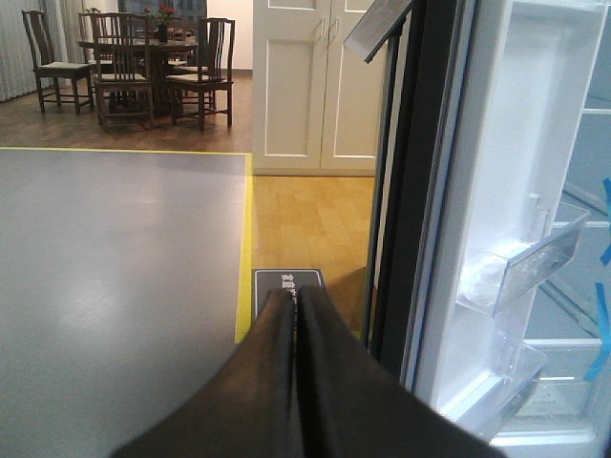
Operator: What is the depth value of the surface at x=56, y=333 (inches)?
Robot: 64.2 in
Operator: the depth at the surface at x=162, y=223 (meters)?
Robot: 2.521 m
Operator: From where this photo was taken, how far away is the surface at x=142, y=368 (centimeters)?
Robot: 147.5 cm
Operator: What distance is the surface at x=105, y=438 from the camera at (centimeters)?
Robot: 123.1 cm
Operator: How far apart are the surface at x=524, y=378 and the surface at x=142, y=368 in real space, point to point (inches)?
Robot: 43.0 in
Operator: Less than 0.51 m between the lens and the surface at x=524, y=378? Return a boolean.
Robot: false
